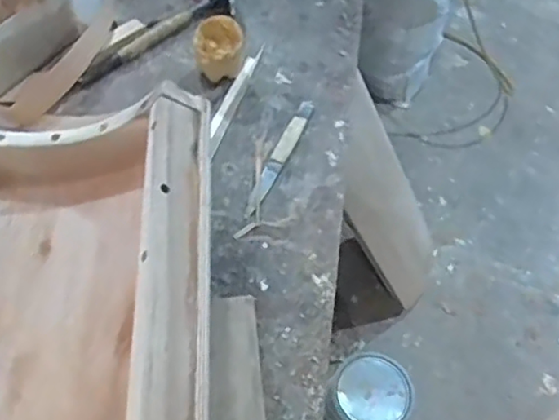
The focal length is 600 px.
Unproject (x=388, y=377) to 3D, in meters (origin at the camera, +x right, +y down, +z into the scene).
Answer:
(0.215, 0.331, 1.176)

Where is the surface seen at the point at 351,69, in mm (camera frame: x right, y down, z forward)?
(89, -175, 741)

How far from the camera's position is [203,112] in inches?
21.92

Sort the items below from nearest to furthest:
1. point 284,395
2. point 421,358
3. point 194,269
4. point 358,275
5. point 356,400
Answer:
1. point 194,269
2. point 284,395
3. point 356,400
4. point 421,358
5. point 358,275

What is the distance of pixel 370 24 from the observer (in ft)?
5.603

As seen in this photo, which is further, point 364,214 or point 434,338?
point 434,338

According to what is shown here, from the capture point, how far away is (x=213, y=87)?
27.58 inches

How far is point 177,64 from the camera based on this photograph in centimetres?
73.7

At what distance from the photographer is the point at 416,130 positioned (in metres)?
1.799

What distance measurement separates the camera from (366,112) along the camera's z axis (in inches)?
46.70

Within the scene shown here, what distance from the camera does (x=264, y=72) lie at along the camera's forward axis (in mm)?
725

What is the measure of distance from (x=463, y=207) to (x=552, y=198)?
26.8 cm

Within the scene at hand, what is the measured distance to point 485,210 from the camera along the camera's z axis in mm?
1674

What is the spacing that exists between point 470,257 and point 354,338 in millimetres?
400

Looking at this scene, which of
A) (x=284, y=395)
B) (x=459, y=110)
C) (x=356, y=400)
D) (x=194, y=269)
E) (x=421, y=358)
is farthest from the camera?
(x=459, y=110)

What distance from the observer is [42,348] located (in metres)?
0.505

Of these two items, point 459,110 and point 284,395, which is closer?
point 284,395

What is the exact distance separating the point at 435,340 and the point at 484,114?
2.602ft

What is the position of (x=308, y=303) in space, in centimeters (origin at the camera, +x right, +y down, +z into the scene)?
(2.7, 8.7, 55.4)

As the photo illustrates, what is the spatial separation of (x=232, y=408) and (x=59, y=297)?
20.1 cm

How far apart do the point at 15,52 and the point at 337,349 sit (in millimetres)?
993

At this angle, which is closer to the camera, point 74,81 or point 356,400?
point 74,81

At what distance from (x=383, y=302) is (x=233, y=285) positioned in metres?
1.041
